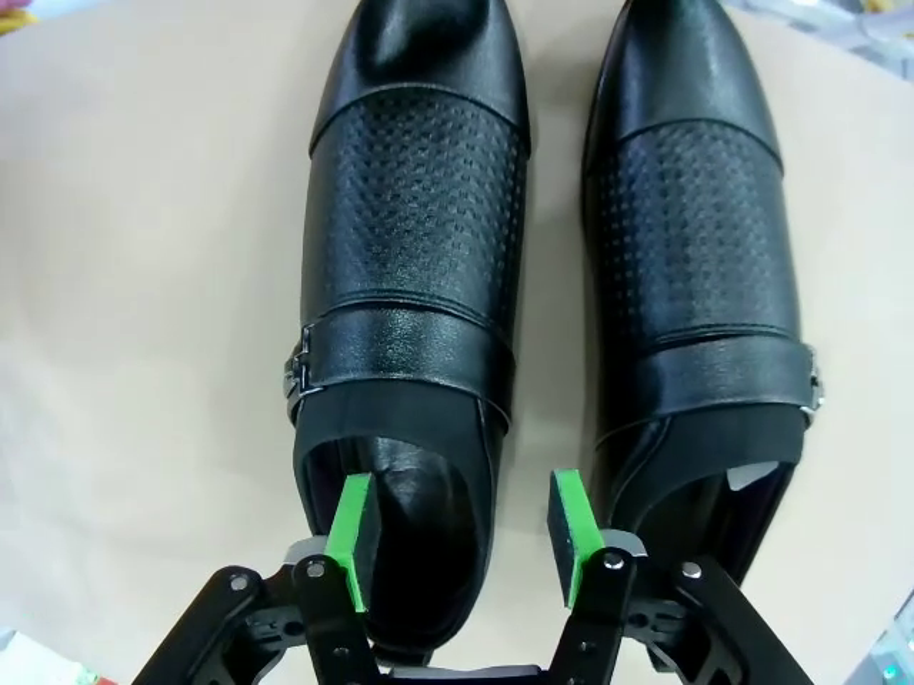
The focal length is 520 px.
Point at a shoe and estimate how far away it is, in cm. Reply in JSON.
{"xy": [402, 367], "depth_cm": 14.4}
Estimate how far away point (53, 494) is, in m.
0.29
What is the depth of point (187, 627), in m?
0.08
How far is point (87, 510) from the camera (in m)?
0.29
